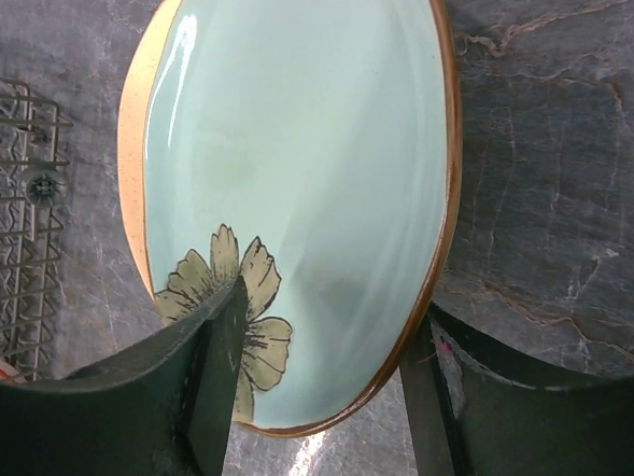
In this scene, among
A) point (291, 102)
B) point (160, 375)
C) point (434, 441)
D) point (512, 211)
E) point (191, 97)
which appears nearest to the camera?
point (160, 375)

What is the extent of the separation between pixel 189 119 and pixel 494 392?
19.7 cm

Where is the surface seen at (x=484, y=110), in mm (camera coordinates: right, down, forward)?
(62, -47, 154)

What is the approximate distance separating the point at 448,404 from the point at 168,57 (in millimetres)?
211

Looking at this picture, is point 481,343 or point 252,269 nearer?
point 481,343

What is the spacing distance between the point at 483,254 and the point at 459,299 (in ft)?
0.07

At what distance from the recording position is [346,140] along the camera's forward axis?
153 mm

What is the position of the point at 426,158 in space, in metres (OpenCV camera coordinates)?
(0.032, -0.023, 0.121)

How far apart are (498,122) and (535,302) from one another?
6.7cm

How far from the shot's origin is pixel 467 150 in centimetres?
15.9

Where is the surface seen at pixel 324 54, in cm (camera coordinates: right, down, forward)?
(0.3, -7.0, 15.9)

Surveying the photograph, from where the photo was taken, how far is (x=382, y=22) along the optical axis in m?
0.14

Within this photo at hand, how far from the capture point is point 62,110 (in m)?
0.35

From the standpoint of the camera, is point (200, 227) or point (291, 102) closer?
point (291, 102)

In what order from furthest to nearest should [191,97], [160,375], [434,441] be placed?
[191,97]
[434,441]
[160,375]

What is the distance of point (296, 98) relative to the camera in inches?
6.73

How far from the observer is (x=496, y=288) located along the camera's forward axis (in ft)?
0.52

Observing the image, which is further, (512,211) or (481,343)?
(512,211)

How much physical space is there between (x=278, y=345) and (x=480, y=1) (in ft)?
0.49

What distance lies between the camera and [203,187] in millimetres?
211

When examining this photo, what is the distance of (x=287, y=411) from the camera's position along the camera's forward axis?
0.505ft

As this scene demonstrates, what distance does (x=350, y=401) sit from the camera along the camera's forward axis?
138 mm

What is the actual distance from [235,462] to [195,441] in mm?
201
